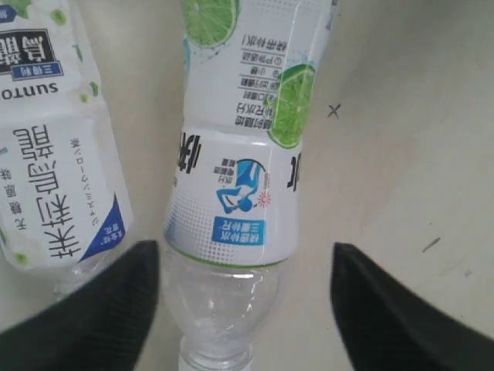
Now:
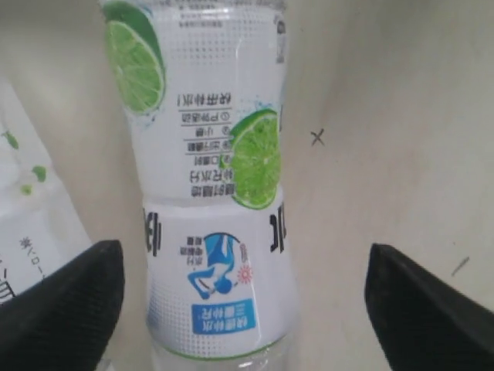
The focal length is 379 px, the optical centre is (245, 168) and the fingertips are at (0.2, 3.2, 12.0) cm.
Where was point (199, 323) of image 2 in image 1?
[218, 232]
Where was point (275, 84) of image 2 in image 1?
[320, 46]
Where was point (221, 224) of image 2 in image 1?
[254, 152]
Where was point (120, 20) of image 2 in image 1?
out of view
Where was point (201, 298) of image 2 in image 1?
[224, 212]
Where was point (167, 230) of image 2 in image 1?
[205, 151]
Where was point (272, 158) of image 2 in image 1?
[303, 109]
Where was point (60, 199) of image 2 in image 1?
[106, 116]
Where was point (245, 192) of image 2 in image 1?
[278, 131]
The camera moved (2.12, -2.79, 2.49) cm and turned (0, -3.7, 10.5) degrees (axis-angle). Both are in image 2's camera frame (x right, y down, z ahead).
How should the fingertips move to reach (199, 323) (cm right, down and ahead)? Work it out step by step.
Same point in image 1: (218, 232)
Lens distortion: small
Without the rotation = (218, 232) rotated by (0, 3.7, -10.5) degrees = (254, 234)
Shift in y = 234 - 323 = -89 px
Pixels from centre = 234 - 168 = 66 px
Depth = (focal length * move down - pixels from centre * move ahead) / shift = (379 * (-2.79) - 66 * 2.49) / (-89) = (-1057.41 - 164.34) / (-89) = -1221.75 / (-89) = 13.7 cm
Right of the camera = (x - centre x) * depth / focal length = (199 - 245) * 13.7 / 379 = -1.7 cm
Down from the camera = (y - centre y) * depth / focal length = (323 - 168) * 13.7 / 379 = 5.6 cm
Offset = (right, down, depth) - fingertips = (-1.7, 5.6, 13.7) - (0.2, 3.2, 12.0) = (-1.9, 2.4, 1.7) cm
Between the fingers? no
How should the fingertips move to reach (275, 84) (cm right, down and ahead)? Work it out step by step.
Same point in image 1: (320, 46)
Lens distortion: small
Without the rotation = (320, 46) rotated by (0, 3.7, -10.5) degrees = (322, 30)
Shift in y = 30 - 84 = -54 px
Pixels from centre = 30 - 168 = -138 px
Depth = (focal length * move down - pixels from centre * move ahead) / shift = (379 * (-2.79) - (-138) * 2.49) / (-54) = (-1057.41 - (-343.62)) / (-54) = -713.79 / (-54) = 13.2 cm
Right of the camera = (x - centre x) * depth / focal length = (275 - 245) * 13.2 / 379 = 1.0 cm
Down from the camera = (y - centre y) * depth / focal length = (84 - 168) * 13.2 / 379 = -2.9 cm
Offset = (right, down, depth) - fingertips = (1.0, -2.9, 13.2) - (0.2, 3.2, 12.0) = (0.8, -6.1, 1.2) cm
Between the fingers? no
